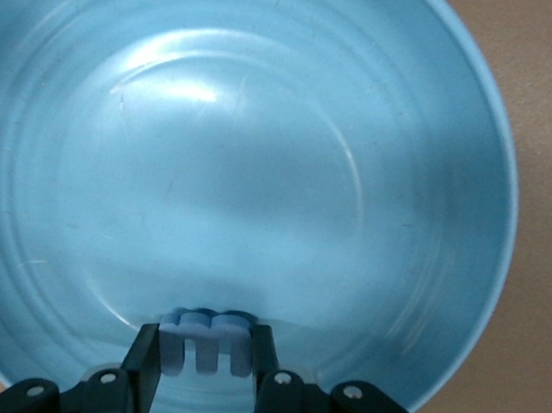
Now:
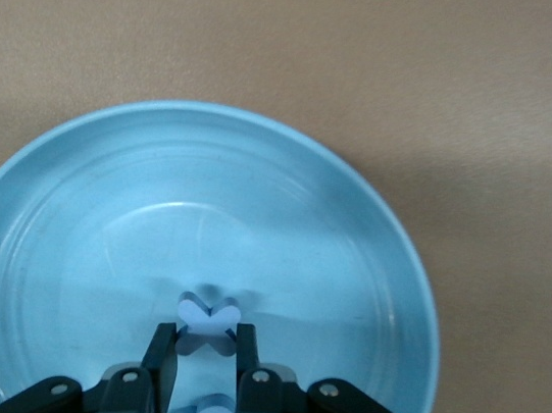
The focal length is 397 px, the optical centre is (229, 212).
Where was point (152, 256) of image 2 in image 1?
[176, 123]
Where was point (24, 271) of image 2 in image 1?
[21, 124]
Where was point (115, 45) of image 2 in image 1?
out of view
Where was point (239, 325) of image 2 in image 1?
on the gripper
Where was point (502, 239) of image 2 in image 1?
out of view
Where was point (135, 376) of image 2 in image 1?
on the gripper
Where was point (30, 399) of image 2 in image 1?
on the gripper
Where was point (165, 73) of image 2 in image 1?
out of view
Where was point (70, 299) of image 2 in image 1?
[73, 165]
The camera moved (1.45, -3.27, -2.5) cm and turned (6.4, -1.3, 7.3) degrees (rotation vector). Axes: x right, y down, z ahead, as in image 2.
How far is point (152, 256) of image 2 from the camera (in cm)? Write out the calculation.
Same point in image 1: (176, 123)
Lens distortion: small
Corrected for the turn = (176, 123) rotated by (-6.4, 1.3, -7.3) degrees = (178, 175)
Parallax in y = 175 - 256 = -81 px
Pixels from centre = 175 - 212 = -37 px
Depth = (focal length · move down - pixels from centre · move ahead) / parallax = (397 · (-3.27) - (-37) · (-2.5)) / (-81) = (-1298.19 - 92.5) / (-81) = -1390.69 / (-81) = 17.2 cm
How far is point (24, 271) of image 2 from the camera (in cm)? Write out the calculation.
Same point in image 1: (21, 124)
Lens distortion: small
Corrected for the turn = (21, 124) rotated by (-6.4, 1.3, -7.3) degrees = (29, 196)
Parallax in y = 196 - 271 = -75 px
Pixels from centre = 196 - 212 = -16 px
Depth = (focal length · move down - pixels from centre · move ahead) / parallax = (397 · (-3.27) - (-16) · (-2.5)) / (-75) = (-1298.19 - 40) / (-75) = -1338.19 / (-75) = 17.8 cm
